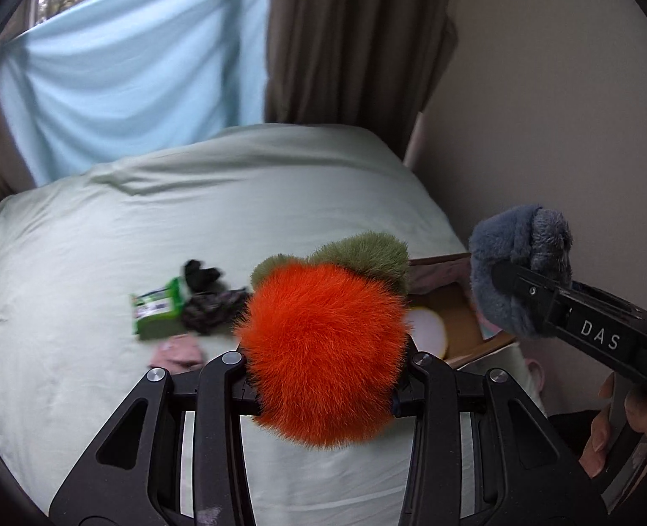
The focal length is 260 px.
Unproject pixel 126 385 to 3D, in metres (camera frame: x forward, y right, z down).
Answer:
(0.317, -0.340, 0.216)

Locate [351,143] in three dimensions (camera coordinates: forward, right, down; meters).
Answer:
(0.730, 0.084, -0.363)

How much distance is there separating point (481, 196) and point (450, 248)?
0.23m

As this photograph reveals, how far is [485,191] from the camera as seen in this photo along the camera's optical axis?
62.9cm

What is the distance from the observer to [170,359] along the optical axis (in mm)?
341

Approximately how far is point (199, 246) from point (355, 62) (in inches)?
26.41

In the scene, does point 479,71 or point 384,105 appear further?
point 384,105

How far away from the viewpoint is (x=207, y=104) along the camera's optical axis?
0.70 m

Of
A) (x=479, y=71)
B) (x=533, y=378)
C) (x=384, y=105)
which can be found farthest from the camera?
(x=384, y=105)

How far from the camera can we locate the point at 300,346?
0.249ft

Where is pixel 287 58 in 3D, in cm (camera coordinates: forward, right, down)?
(52.5, -9.6, -53.7)

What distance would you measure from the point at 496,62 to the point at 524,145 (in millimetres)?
253

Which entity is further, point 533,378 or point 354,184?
point 354,184

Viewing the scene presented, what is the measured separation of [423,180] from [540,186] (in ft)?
1.56

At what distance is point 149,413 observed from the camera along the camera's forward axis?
5.2cm

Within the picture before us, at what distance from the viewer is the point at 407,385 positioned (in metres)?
0.07

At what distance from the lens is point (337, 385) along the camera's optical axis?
6.8cm

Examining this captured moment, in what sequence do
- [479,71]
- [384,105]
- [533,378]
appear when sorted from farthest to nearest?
[384,105] → [479,71] → [533,378]

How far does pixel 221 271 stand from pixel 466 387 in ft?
1.59

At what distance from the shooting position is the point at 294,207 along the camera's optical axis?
0.60 meters

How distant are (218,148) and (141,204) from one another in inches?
10.32

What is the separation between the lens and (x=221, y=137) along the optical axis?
669 millimetres
